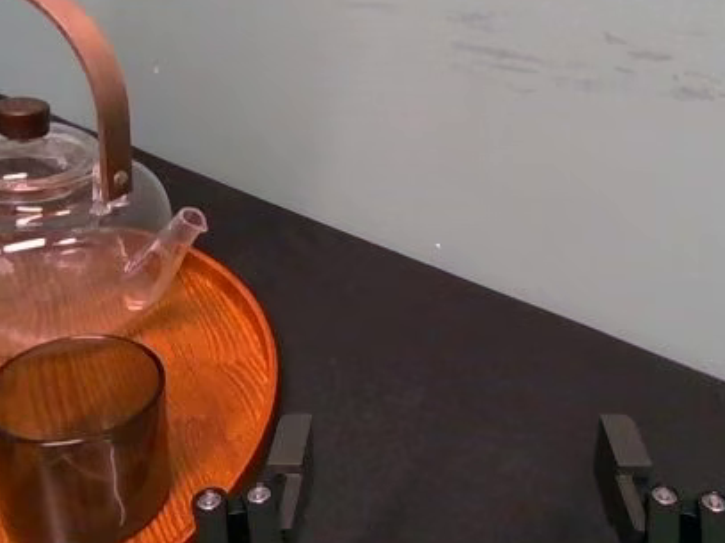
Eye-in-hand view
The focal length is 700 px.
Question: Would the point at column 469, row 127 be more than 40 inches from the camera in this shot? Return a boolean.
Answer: False

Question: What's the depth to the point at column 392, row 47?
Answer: 47.7 centimeters

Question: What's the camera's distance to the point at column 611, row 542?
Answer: 31.2 centimeters

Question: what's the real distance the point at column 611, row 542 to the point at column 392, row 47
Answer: 33.5 centimeters

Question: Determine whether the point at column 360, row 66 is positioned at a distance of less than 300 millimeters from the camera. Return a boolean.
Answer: False

